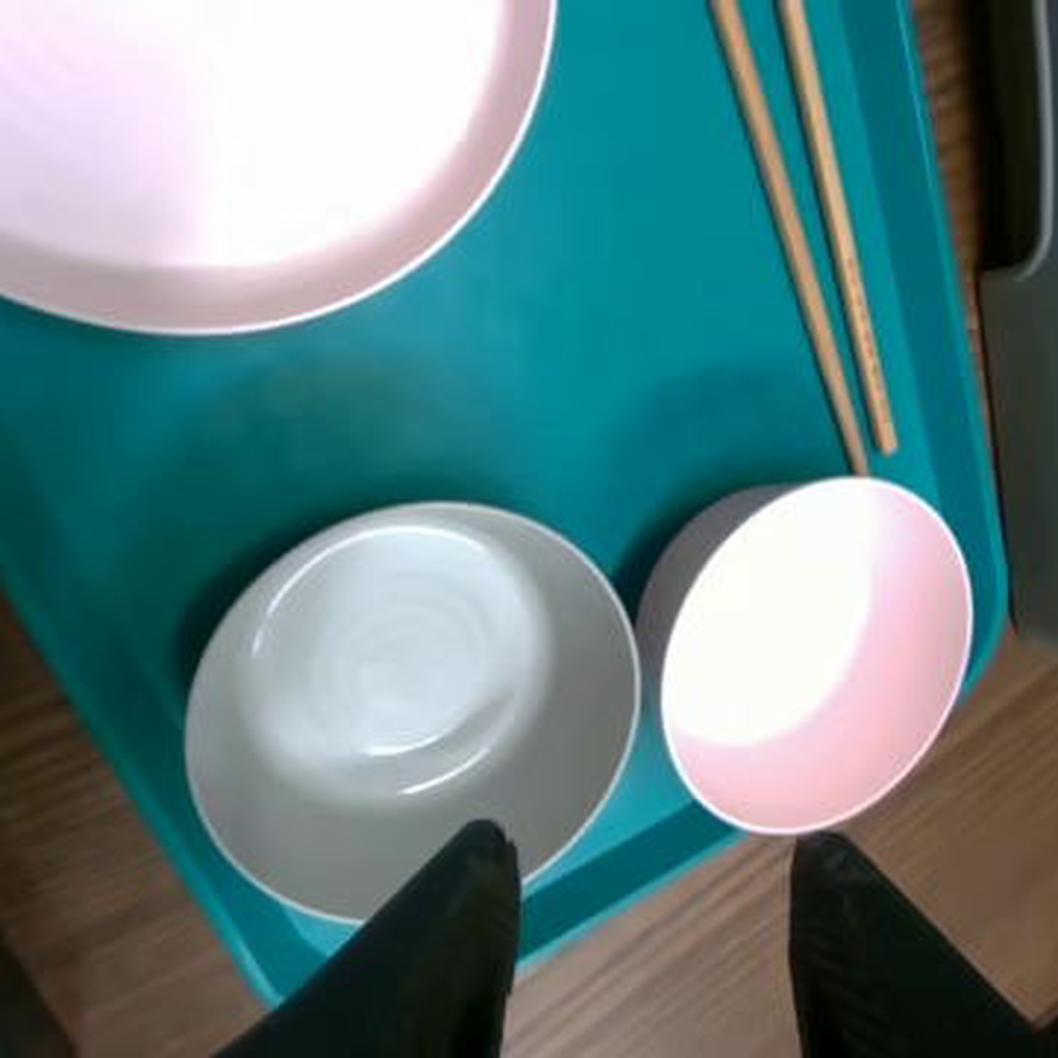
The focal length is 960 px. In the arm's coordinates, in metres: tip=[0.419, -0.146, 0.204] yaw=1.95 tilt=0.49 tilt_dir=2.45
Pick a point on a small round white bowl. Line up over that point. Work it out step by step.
Small round white bowl: at (415, 689)
Where the gripper would land: (365, 513)
Offset right in the picture ≈ 0.015 m
Offset up in the picture ≈ -0.061 m
Picture right, in the arm's axes = (cos(yaw), sin(yaw)) = (cos(1.95), sin(1.95)) = (-0.370, 0.929)
Picture up, in the arm's axes = (-sin(yaw), cos(yaw)) = (-0.929, -0.370)
Move = offset right * picture right + offset up * picture up = 0.015 * (-0.370, 0.929) + (-0.061) * (-0.929, -0.370) = (0.051, 0.037) m
Target = tip + move = (0.419, -0.146) + (0.051, 0.037) = (0.470, -0.109) m
Distance to move = sqrt(0.051^2 + 0.037^2) = 0.063 m
Lined up already (within 0.02 m)? 0.063 >= 0.02, so no
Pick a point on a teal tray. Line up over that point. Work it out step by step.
Teal tray: at (568, 380)
Where the gripper would land: (365, 513)
Offset right in the picture ≈ 0.066 m
Offset up in the picture ≈ 0.033 m
Picture right, in the arm's axes = (cos(yaw), sin(yaw)) = (cos(1.95), sin(1.95)) = (-0.370, 0.929)
Picture up, in the arm's axes = (-sin(yaw), cos(yaw)) = (-0.929, -0.370)
Move = offset right * picture right + offset up * picture up = 0.066 * (-0.370, 0.929) + 0.033 * (-0.929, -0.370) = (-0.055, 0.049) m
Target = tip + move = (0.419, -0.146) + (-0.055, 0.049) = (0.364, -0.097) m
Distance to move = sqrt((-0.055)^2 + 0.049^2) = 0.074 m
Lined up already (within 0.02 m)? 0.074 >= 0.02, so no
